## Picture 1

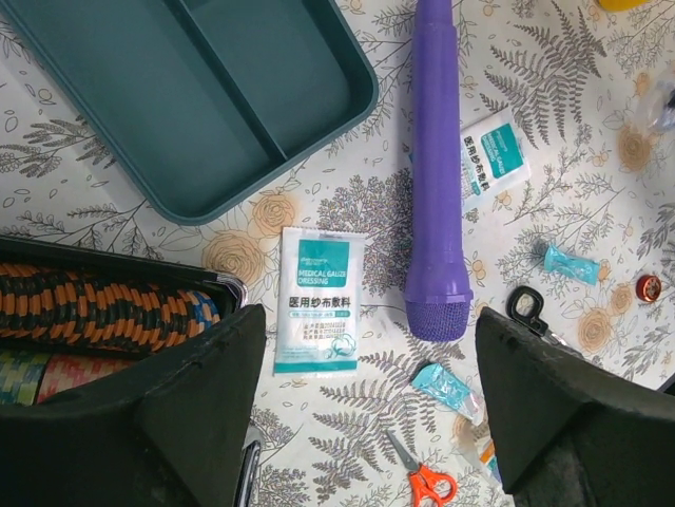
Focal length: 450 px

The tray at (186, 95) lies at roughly 28.2 cm from the camera.
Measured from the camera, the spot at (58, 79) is 24.0 cm away.
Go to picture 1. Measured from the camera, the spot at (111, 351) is 26.0 cm away.
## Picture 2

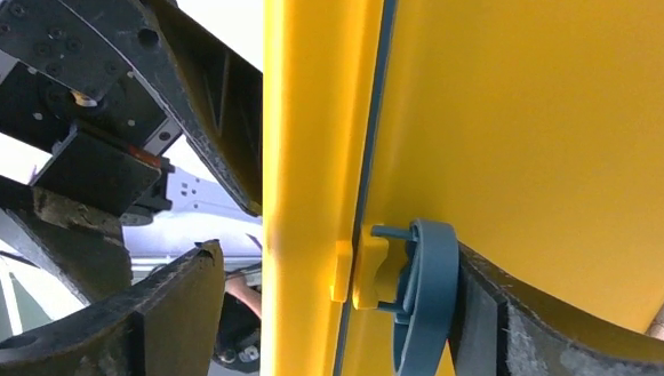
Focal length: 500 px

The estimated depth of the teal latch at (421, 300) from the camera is 12.0 cm.
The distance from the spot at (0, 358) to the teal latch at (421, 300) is 8.6 cm.
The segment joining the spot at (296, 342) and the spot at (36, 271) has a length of 109.8 cm.
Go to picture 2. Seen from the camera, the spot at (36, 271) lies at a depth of 105.7 cm.
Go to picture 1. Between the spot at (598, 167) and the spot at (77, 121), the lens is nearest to the spot at (77, 121).
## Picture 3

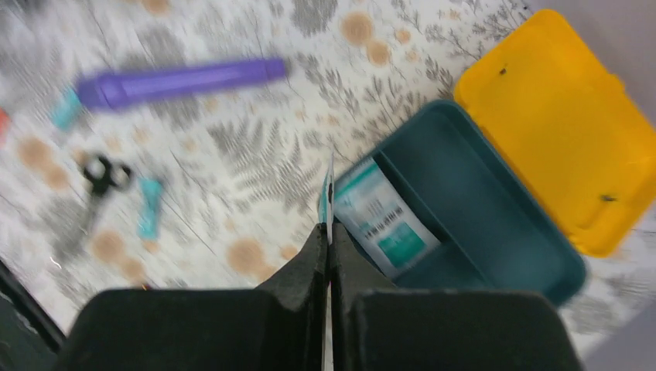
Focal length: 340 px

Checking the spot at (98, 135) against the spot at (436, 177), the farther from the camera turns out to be the spot at (98, 135).
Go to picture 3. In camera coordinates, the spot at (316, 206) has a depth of 41.7 cm.
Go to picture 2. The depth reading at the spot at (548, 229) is 15.4 cm.
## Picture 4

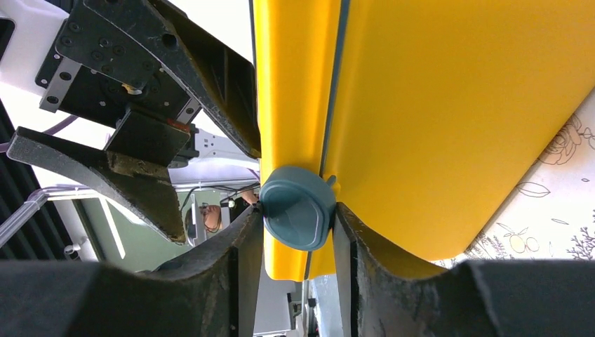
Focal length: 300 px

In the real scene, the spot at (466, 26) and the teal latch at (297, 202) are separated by 9.7 cm, point to point.
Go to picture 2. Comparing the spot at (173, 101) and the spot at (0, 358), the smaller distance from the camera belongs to the spot at (0, 358).
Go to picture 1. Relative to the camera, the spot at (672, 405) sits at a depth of 6.7 cm.
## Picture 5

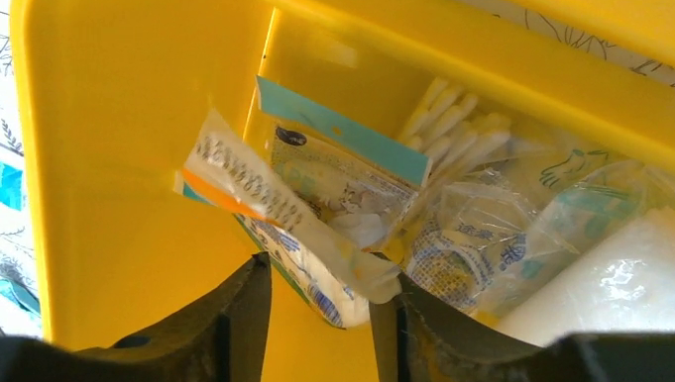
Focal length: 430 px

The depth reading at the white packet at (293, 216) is 12.5 cm.
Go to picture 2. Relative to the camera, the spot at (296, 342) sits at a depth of 16.4 cm.
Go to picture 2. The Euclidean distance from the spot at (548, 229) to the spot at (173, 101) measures 14.3 cm.
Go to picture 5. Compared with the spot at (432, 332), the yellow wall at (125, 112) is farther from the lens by 2.8 cm.
